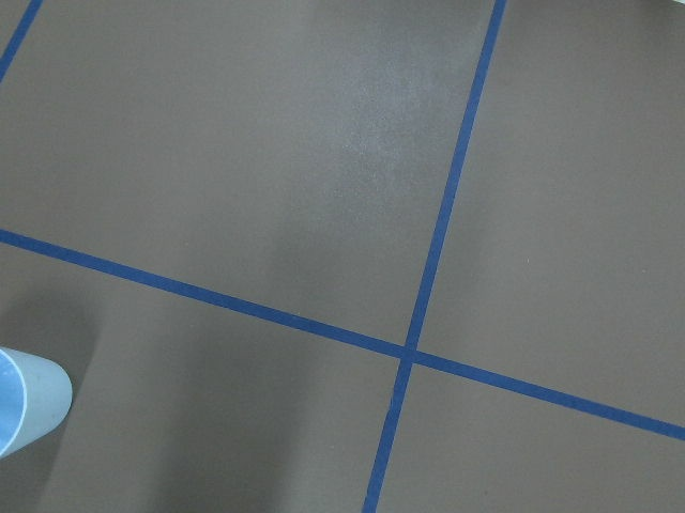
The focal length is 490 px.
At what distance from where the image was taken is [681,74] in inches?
18.24

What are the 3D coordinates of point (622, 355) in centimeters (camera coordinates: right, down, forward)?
(23.0, 8.3, 40.5)

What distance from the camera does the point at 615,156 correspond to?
1.449ft

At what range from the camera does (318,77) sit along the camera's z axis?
440mm

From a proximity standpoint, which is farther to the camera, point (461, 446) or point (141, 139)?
point (141, 139)

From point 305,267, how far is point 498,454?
21.1 cm

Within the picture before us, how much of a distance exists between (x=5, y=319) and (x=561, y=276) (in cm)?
44.7

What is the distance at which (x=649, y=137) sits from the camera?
448mm

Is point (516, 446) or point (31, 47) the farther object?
point (31, 47)

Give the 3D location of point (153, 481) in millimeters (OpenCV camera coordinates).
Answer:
(-140, 168, 364)

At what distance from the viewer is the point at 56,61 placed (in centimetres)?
42.8

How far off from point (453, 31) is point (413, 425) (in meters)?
0.352

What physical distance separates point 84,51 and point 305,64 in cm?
19.4

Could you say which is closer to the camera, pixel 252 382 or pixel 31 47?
pixel 252 382

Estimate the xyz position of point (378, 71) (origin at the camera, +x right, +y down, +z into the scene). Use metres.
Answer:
(0.032, -0.166, 0.445)

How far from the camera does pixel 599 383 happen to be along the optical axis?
1.311ft

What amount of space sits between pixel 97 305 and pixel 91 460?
0.378 feet

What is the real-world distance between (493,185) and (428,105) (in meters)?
0.092

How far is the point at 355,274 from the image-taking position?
0.406 metres

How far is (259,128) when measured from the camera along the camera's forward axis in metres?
0.427

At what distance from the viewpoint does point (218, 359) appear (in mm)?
385
